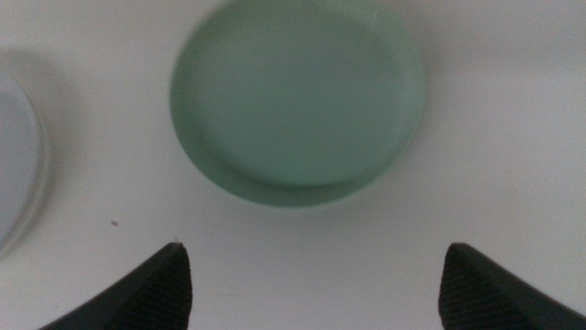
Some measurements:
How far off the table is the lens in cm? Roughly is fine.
The camera is at 30 cm.

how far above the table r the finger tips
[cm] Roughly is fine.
The drop is 17 cm.

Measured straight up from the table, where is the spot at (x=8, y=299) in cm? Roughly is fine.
Its height is 0 cm.

